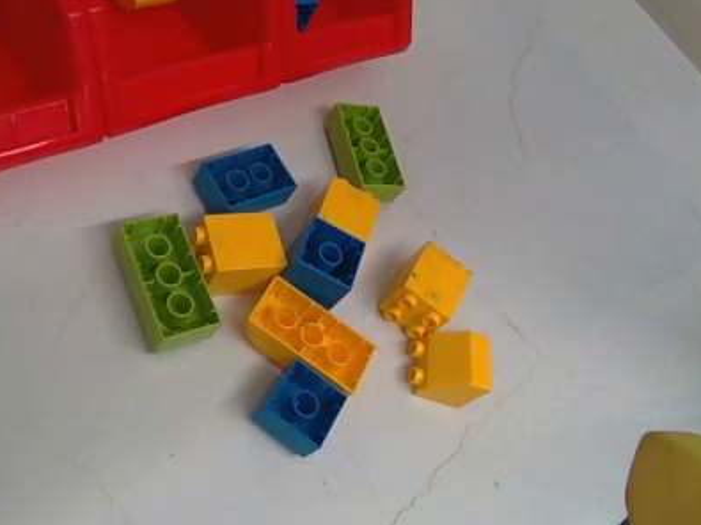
In image pixel coordinates, with x growing rightward, does the long lime green brick at 162,270 have a smaller x value than the small blue brick at 299,412?
Answer:
Yes.
Scanning the photo from the right edge inward, does the small blue brick at 299,412 show up earlier than the long lime green brick at 162,270?
Answer:
Yes.
